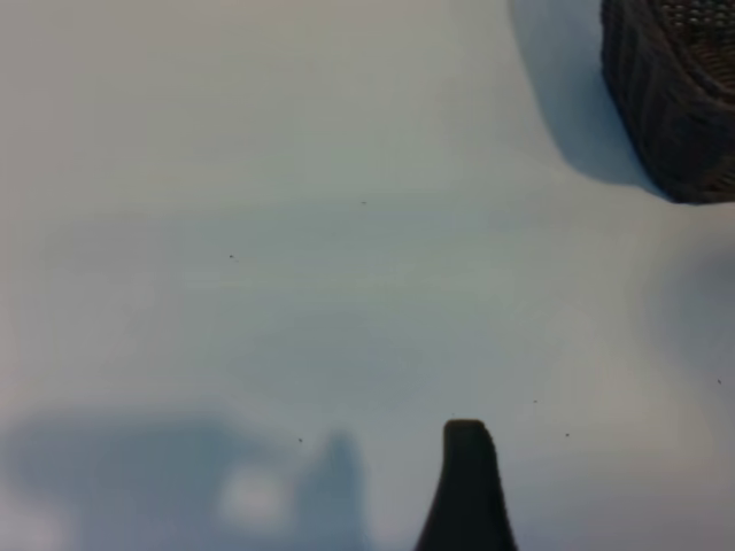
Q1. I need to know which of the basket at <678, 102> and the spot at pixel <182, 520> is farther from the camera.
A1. The basket at <678, 102>

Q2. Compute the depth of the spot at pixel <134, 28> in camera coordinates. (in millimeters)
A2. 319 millimeters

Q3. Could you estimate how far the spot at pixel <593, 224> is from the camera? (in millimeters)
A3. 263 millimeters

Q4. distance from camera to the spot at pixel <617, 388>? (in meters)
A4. 0.226 meters

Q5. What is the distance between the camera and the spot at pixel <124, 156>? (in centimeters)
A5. 27.6 centimeters

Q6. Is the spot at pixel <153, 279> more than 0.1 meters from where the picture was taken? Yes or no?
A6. Yes

